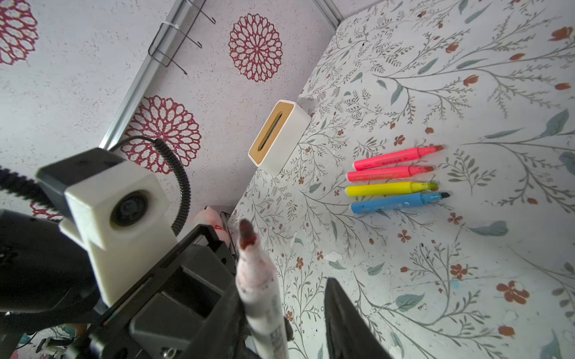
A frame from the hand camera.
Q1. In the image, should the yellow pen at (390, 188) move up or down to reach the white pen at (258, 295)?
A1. Down

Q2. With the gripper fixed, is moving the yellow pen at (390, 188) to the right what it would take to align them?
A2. No

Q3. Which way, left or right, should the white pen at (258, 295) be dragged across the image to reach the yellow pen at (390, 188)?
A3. Right

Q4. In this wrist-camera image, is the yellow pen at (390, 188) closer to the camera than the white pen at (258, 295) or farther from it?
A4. Farther

